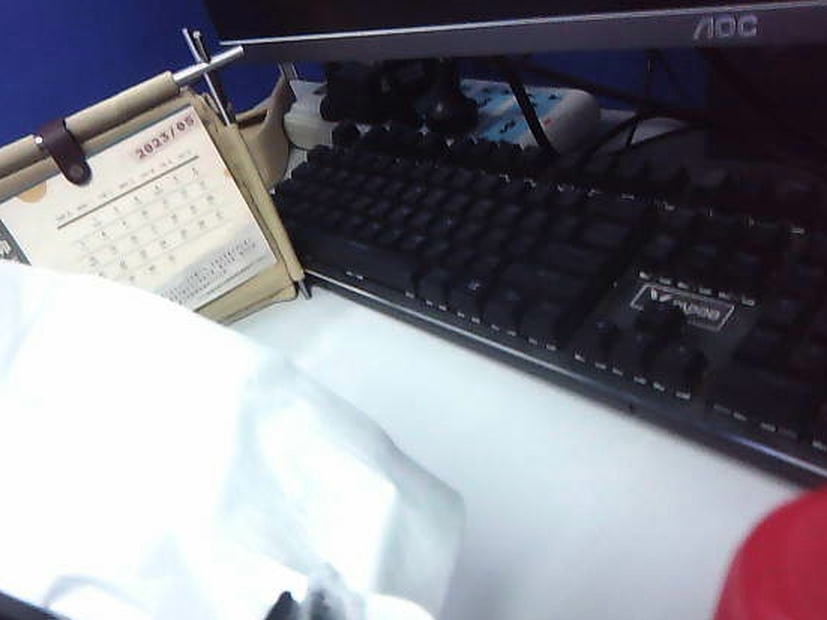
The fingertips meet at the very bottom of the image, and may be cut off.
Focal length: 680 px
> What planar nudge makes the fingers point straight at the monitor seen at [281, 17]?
4.8 centimetres to the left, 3.0 centimetres up
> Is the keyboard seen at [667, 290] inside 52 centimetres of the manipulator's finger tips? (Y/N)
Y
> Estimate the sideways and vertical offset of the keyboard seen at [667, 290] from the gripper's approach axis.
14.5 centimetres to the right, 6.7 centimetres down
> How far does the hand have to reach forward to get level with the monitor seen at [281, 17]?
37.8 centimetres
